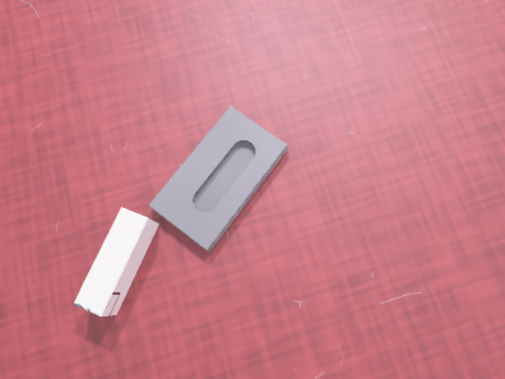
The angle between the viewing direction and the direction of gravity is 14°.
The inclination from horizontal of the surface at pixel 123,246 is 1°.
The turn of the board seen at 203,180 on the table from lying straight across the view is 53°.
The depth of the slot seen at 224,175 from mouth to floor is 5 millimeters.
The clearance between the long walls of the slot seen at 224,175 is 14 millimeters.
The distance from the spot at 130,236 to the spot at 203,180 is 49 millimeters.
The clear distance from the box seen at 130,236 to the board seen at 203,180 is 5 millimeters.
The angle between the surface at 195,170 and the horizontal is 0°.
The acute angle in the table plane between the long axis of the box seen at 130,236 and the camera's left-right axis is 68°.
